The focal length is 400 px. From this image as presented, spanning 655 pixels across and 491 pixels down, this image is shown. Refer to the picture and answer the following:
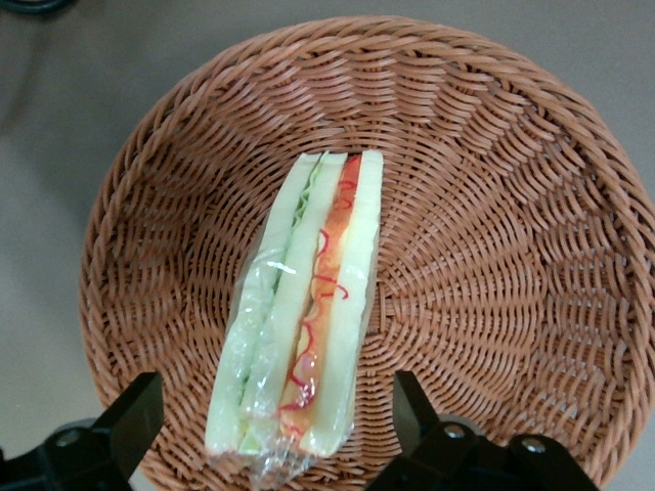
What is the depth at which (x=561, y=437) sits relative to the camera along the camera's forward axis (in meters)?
0.211

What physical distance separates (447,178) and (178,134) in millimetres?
146

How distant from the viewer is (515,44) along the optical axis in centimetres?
22.4

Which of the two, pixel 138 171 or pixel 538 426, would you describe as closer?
pixel 138 171

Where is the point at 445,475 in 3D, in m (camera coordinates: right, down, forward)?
(0.025, 0.048, 0.084)

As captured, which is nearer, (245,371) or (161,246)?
(245,371)

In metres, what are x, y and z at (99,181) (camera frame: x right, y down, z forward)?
(-0.149, -0.045, 0.256)

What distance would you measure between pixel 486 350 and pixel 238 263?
0.516 ft

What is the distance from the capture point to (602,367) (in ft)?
0.659

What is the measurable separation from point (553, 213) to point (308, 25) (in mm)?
155

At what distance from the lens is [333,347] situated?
14.5 centimetres

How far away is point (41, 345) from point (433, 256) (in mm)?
273

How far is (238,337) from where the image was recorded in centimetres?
14.8

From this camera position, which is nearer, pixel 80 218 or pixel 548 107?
pixel 548 107

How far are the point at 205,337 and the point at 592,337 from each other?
0.221m

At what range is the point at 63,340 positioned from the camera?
0.273m

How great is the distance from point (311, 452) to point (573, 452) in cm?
15.6

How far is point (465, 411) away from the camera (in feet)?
0.797

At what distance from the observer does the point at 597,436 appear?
199mm

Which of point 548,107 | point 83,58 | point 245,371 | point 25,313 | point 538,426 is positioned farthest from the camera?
point 25,313

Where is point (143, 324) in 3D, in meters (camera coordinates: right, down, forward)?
(-0.109, 0.043, 0.231)

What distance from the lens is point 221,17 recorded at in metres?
0.236

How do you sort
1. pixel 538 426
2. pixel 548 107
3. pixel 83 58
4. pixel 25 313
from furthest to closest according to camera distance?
pixel 25 313, pixel 83 58, pixel 538 426, pixel 548 107
